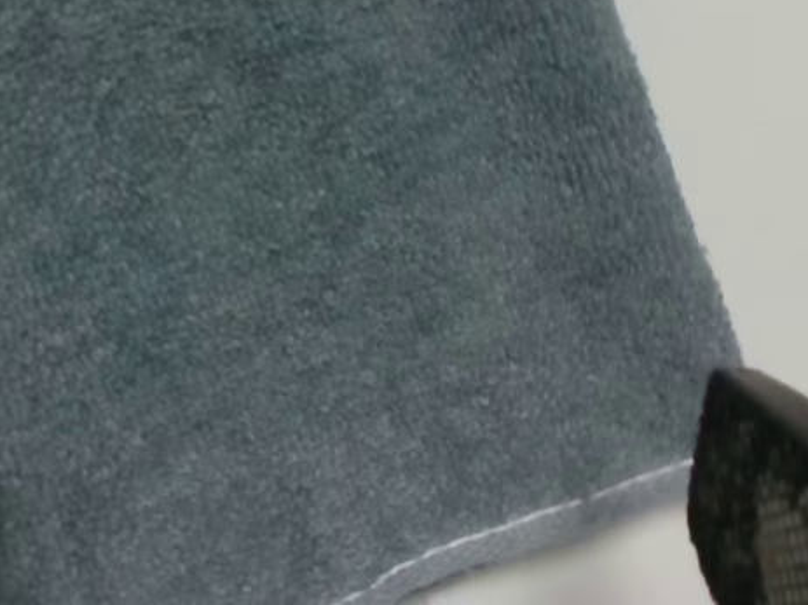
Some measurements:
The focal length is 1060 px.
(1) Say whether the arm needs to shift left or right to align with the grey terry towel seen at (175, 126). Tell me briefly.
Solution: From what I can see, left.
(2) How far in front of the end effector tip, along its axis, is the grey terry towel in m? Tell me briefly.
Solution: It's 0.06 metres.
